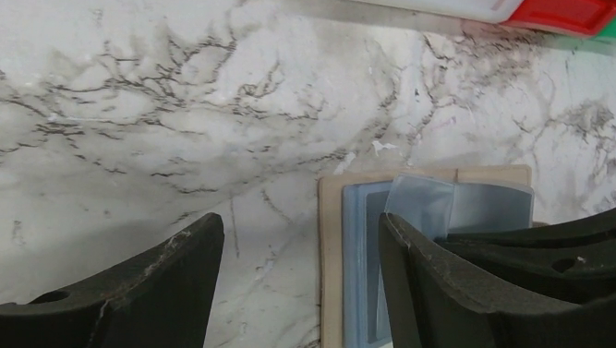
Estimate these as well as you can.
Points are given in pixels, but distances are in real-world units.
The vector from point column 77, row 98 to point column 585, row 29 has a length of 339 mm.
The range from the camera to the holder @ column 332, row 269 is 222 mm.
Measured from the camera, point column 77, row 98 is 155 mm away.
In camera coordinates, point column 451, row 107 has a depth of 267 mm.
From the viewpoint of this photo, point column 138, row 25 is 165 mm away.
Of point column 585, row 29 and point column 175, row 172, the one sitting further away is point column 585, row 29.
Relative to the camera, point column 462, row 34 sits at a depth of 269 mm.
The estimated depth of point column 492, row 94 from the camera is 291 mm.
